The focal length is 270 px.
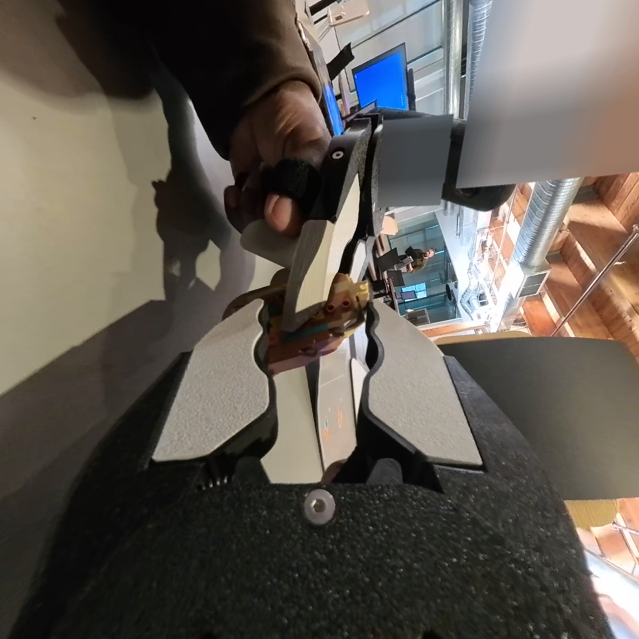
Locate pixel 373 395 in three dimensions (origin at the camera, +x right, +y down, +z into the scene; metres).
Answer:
(0.016, 0.022, 0.078)

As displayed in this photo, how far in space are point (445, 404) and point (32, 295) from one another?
0.485 ft

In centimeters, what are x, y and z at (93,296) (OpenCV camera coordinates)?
(-10.1, -1.0, 11.9)

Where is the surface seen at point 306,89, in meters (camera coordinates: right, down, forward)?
(-0.009, -0.153, 0.178)

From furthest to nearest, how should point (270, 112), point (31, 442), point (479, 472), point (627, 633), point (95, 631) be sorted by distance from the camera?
point (627, 633)
point (270, 112)
point (31, 442)
point (479, 472)
point (95, 631)

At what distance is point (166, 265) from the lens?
16.0cm

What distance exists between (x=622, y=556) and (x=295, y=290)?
21.543 ft

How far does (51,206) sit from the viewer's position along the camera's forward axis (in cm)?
11.2

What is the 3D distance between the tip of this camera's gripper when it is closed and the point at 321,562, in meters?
0.112

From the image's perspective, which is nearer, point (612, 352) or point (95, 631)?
point (95, 631)

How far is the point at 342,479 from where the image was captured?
4.83 inches

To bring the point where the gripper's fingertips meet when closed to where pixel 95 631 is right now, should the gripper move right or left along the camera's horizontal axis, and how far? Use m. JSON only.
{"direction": "left", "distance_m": 0.030}

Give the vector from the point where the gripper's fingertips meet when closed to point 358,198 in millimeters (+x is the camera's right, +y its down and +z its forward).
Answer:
(24, -64, 15)

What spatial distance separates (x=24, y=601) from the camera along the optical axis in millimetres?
82

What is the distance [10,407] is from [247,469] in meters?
0.091

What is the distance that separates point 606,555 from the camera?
3.922 m

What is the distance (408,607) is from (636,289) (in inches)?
170.97

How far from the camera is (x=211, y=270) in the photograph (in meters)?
0.198

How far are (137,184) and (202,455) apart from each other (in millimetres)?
162

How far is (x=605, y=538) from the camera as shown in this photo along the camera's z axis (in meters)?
3.990

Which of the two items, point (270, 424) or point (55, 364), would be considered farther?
point (55, 364)

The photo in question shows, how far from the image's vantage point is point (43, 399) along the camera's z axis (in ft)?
0.316

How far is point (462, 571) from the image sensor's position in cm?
4.3

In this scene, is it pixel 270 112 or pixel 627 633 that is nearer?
pixel 270 112

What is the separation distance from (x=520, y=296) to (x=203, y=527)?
5.362 m

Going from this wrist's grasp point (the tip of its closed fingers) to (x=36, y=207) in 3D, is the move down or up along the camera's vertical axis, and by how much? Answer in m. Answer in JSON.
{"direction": "up", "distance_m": 0.036}

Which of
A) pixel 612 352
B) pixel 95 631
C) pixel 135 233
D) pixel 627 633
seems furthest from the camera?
pixel 627 633
